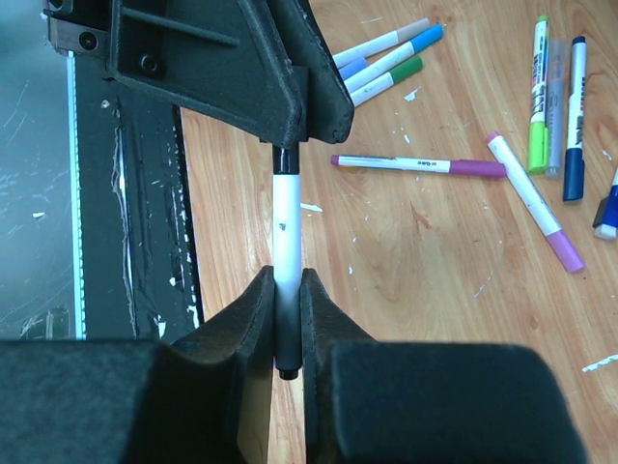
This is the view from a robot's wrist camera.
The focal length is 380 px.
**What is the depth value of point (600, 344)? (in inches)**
10.3 in

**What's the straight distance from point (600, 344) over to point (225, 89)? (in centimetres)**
30.0 cm

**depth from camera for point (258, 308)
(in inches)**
4.0 in

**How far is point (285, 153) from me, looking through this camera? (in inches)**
4.7 in

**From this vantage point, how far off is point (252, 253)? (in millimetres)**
339 mm

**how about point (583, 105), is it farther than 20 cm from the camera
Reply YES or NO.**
YES

